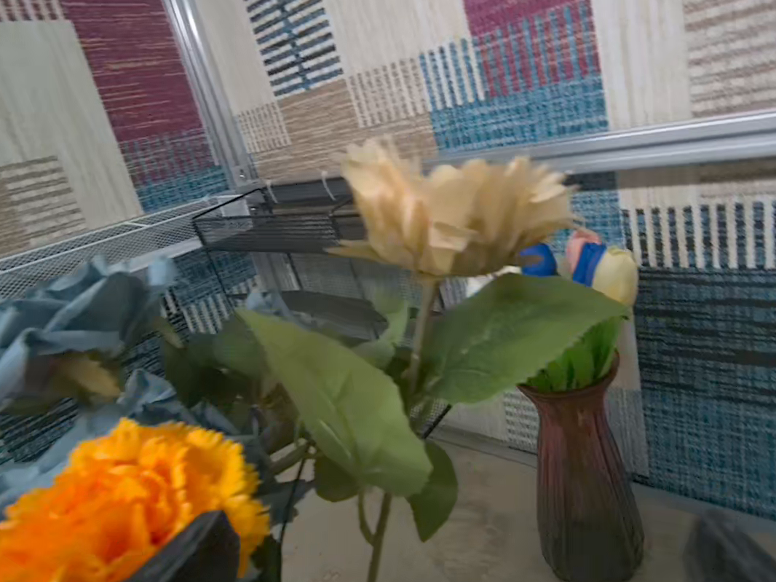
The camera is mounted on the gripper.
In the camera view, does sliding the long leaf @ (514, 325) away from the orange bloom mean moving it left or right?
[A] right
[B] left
[A] right
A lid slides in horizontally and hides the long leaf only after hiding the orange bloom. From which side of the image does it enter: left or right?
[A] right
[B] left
[B] left
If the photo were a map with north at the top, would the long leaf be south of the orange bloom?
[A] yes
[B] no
[B] no
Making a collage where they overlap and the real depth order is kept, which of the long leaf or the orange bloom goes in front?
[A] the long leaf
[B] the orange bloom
[B] the orange bloom
